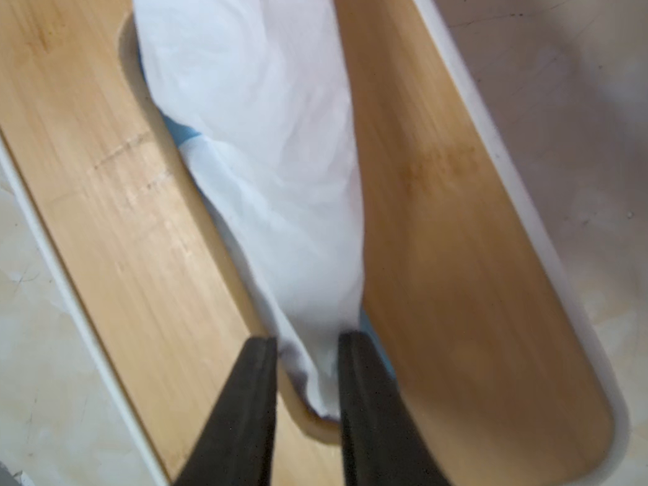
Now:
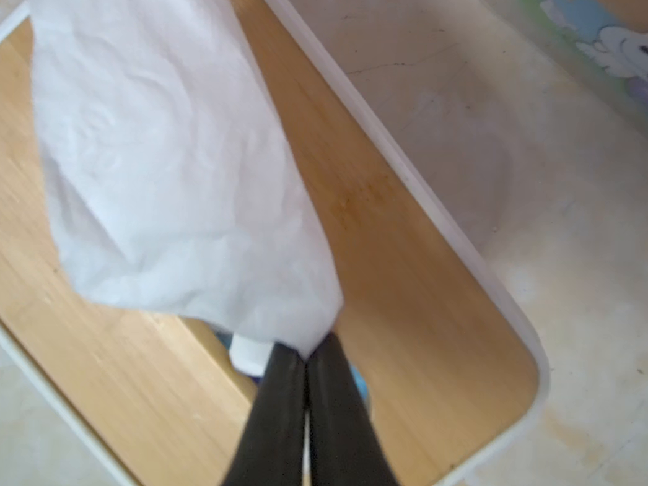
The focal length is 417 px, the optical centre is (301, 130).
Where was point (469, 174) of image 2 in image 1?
[598, 147]
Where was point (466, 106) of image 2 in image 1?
[598, 66]
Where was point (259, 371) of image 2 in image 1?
moved
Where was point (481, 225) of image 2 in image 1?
[611, 209]
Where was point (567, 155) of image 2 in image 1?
out of view
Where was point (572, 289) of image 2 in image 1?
out of view
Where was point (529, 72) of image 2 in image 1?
out of view
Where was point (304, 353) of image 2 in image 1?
moved
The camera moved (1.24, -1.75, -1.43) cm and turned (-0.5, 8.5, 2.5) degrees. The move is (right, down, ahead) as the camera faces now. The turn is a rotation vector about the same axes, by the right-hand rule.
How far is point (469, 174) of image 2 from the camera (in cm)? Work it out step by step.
Same point in image 1: (598, 147)
Lens distortion: small
Corrected for the turn = (598, 147) rotated by (0.5, -8.5, -2.5) degrees = (513, 131)
Shift in x = 513 − 469 = 44 px
Pixels from centre = 513 − 301 = 212 px
Depth = (focal length × move right − pixels from centre × move ahead) ÷ shift = (417 × 1.24 − 212 × (-1.43)) ÷ 44 = (517.08 − (-303.16)) ÷ 44 = 820.24 ÷ 44 = 18.6 cm
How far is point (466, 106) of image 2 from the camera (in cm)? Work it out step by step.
Same point in image 1: (598, 66)
Lens distortion: small
Corrected for the turn = (598, 66) rotated by (0.5, -8.5, -2.5) degrees = (511, 57)
Shift in y = 57 − 106 = -49 px
Pixels from centre = 57 − 130 = -73 px
Depth = (focal length × move down − pixels from centre × move ahead) ÷ shift = (417 × (-1.75) − (-73) × (-1.43)) ÷ (-49) = (-729.75 − 104.39) ÷ (-49) = -834.14 ÷ (-49) = 17.0 cm
